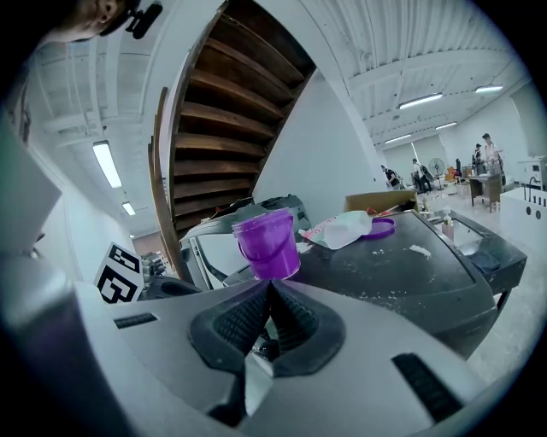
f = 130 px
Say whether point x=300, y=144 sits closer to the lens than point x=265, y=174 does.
yes

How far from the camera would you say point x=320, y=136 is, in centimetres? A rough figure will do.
It's roughly 129 cm from the lens.

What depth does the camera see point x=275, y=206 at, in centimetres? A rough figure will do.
I'd say 125 cm.

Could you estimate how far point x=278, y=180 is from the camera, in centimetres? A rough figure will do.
About 175 cm from the camera.

